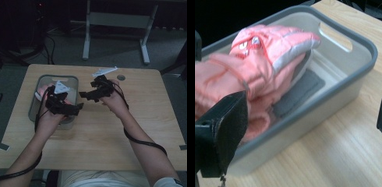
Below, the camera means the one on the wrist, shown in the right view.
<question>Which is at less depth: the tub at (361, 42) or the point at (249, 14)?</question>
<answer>the tub at (361, 42)</answer>
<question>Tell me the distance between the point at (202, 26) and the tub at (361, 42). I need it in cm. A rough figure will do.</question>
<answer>126 centimeters</answer>
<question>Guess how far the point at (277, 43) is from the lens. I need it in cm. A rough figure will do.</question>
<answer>22 centimeters</answer>
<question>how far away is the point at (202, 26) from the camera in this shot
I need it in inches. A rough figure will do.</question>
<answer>47 inches</answer>
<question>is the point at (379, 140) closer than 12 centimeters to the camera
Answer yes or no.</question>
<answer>no</answer>
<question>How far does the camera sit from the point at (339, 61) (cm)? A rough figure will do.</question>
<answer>30 centimeters</answer>
